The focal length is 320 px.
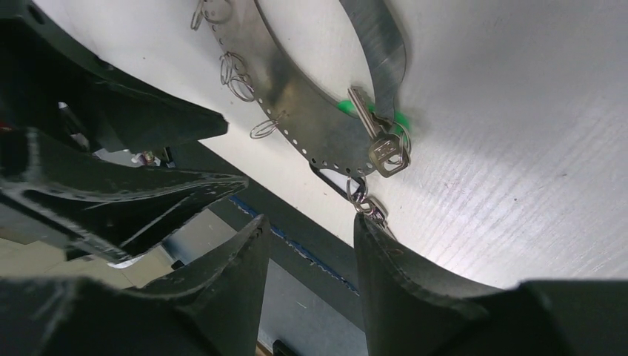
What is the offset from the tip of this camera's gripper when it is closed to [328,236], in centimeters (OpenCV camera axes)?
(1.4, 3.1, 13.1)

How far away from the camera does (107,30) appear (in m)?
0.33

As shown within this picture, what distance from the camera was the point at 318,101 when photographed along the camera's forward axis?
19.6 centimetres

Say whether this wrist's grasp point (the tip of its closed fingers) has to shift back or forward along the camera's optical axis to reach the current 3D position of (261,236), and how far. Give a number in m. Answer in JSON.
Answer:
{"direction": "back", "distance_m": 0.033}

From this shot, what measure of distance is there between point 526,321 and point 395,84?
0.462 ft

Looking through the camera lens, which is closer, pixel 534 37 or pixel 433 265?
pixel 433 265

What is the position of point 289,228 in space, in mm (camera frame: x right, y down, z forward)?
(-25, 48, 320)

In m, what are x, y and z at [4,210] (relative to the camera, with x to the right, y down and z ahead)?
(-0.114, 0.011, 0.116)

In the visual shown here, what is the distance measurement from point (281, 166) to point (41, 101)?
157mm

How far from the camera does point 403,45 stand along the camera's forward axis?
0.475 feet

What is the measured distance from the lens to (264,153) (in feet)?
0.88

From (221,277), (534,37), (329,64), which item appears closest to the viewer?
(221,277)

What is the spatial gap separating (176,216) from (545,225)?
0.20 metres

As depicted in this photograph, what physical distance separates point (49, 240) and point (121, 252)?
1.22 inches

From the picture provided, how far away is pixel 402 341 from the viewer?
0.220 feet

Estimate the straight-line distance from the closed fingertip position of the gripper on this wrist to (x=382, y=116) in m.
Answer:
0.07

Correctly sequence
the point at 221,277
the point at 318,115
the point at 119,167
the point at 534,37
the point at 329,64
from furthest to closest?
the point at 318,115, the point at 329,64, the point at 119,167, the point at 534,37, the point at 221,277

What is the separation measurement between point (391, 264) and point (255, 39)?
17.0 cm

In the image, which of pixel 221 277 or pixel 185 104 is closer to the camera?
pixel 221 277

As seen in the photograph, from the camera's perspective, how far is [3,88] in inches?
4.62

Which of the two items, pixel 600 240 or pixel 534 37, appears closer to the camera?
pixel 534 37

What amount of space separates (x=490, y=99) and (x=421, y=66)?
0.108 feet

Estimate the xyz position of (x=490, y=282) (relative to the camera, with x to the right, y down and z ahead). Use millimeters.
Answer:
(106, 61, 191)

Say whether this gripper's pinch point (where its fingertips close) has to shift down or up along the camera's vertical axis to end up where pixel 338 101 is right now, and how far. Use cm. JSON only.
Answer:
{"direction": "up", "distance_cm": 6.4}

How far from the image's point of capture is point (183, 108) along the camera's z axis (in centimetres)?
19.3

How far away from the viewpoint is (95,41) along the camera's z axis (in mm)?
362

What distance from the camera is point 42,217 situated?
0.13 metres
